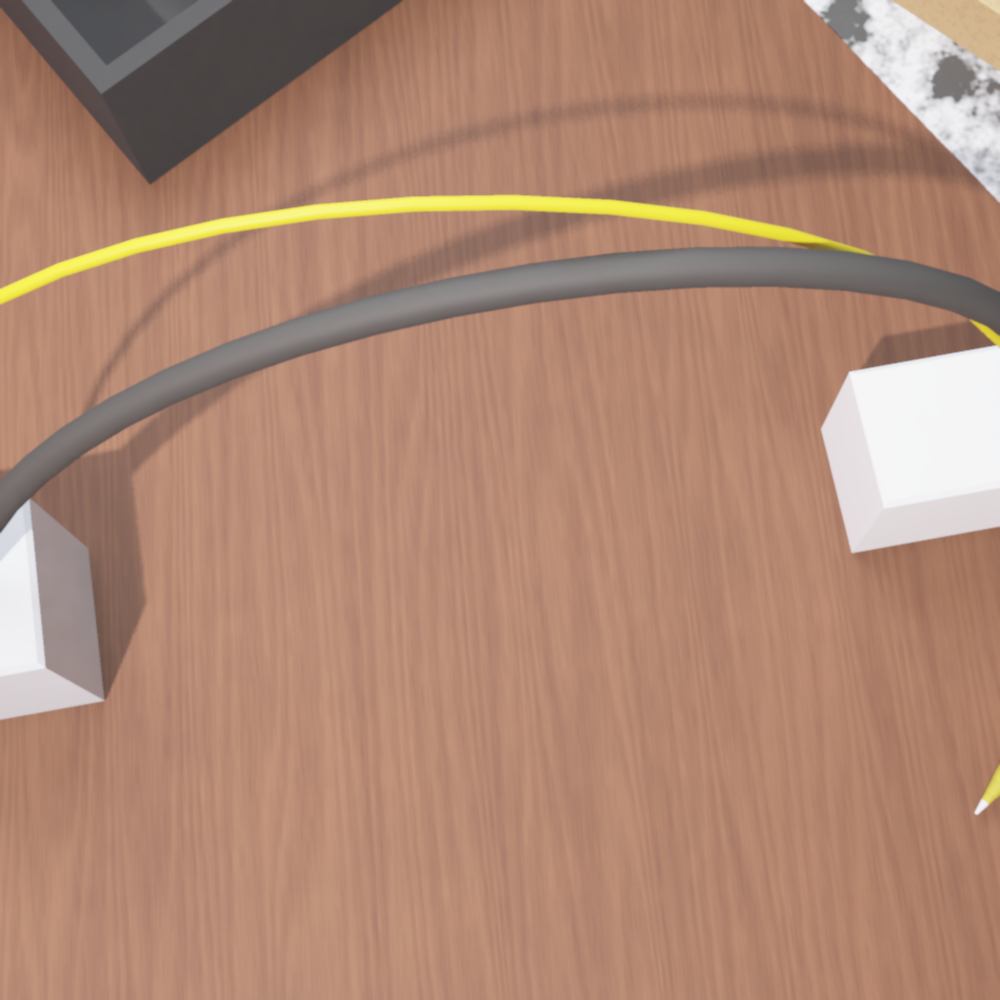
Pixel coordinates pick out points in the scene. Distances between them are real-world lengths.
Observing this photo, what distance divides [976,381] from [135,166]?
0.36 meters

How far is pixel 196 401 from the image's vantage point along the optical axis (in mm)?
654

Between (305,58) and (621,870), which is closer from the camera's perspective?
(621,870)

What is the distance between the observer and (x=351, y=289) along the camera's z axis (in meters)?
0.67

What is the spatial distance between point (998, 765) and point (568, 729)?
0.16m

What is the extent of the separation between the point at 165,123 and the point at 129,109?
0.03 meters

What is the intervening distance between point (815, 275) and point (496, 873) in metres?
0.28

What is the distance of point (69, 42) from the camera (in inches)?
24.26

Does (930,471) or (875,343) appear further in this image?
(875,343)

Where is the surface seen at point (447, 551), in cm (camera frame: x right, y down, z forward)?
(-2.1, 2.1, 63.3)

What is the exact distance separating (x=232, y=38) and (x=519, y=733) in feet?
0.99

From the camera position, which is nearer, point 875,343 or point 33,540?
point 33,540

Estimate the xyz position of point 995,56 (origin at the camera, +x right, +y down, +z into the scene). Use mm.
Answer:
(212, -189, 674)

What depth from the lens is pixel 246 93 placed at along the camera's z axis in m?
0.68

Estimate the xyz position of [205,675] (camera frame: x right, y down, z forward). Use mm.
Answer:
(-116, 69, 622)

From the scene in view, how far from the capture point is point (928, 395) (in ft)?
1.87

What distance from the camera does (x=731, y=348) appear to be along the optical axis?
2.139 feet

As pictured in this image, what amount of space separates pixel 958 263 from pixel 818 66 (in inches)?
4.24

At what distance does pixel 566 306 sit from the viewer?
66.0 cm

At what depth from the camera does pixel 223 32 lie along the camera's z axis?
2.071 feet

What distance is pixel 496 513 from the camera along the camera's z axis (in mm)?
636
